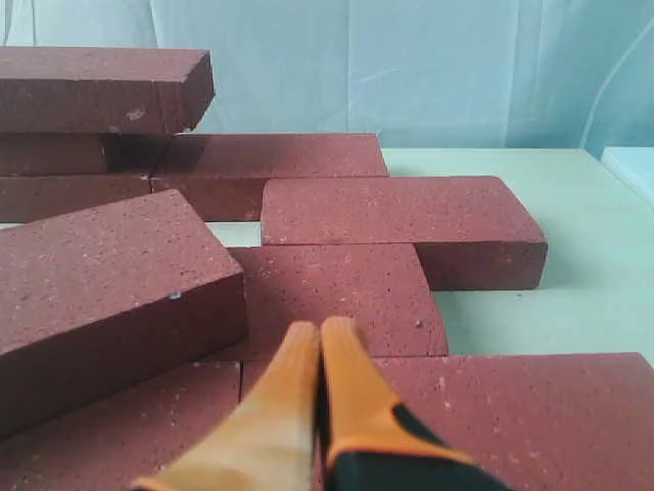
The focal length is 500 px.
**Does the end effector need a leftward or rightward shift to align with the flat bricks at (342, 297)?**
right

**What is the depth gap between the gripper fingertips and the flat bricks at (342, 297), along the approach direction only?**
~20.3 centimeters

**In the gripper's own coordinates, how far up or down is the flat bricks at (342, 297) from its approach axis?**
9.4 centimeters down

